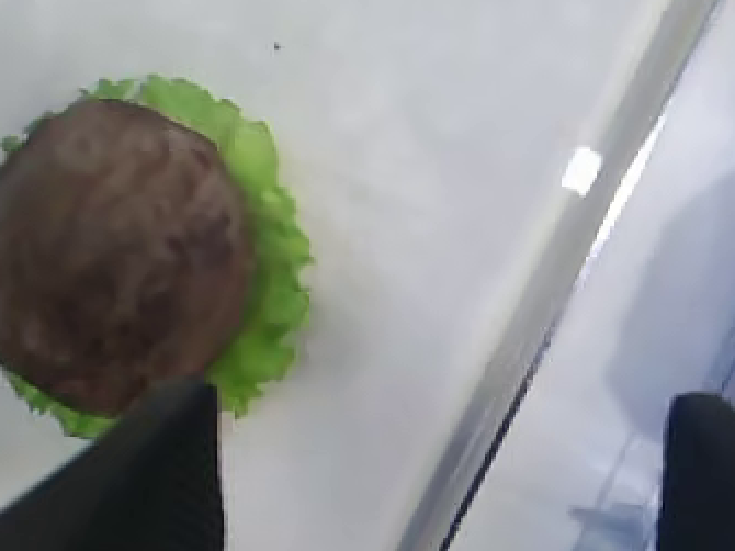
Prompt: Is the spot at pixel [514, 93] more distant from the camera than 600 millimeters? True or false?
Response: False

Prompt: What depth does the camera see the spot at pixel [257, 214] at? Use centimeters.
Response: 33.6 centimeters

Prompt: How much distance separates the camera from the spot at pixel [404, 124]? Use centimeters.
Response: 35.2 centimeters

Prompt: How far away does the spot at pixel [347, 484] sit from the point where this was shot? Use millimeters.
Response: 355 millimeters

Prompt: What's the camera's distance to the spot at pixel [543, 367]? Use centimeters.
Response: 34.4 centimeters

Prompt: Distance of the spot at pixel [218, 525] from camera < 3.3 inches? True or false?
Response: False

